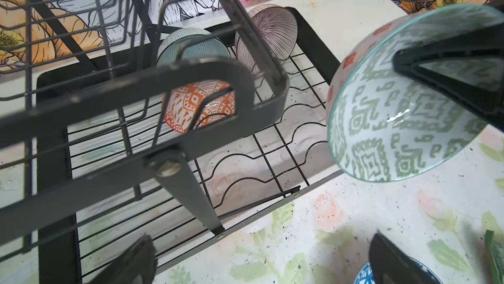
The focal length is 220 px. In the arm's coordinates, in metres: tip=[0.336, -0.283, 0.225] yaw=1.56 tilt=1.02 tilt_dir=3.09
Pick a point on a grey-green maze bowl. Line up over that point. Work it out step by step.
Grey-green maze bowl: at (398, 112)
Spot straight below the gripper: (250, 262)
Error right in the picture ≈ 0.120 m
Error up in the picture ≈ 0.098 m
Picture right, in the arm's axes = (cos(yaw), sin(yaw)) = (cos(1.56), sin(1.56)) = (0.011, 1.000)
Picture up, in the arm's axes = (-sin(yaw), cos(yaw)) = (-1.000, 0.011)
Move = error right × picture right + error up × picture up = 0.120 × (0.011, 1.000) + 0.098 × (-1.000, 0.011) = (-0.097, 0.121) m
Goal = tip + move = (0.336, -0.283) + (-0.097, 0.121) = (0.239, -0.162) m
Distance to move = √((-0.097)² + 0.121²) = 0.155 m
Lined up to begin with (within 0.02 m)? 0.155 ≥ 0.02, so no
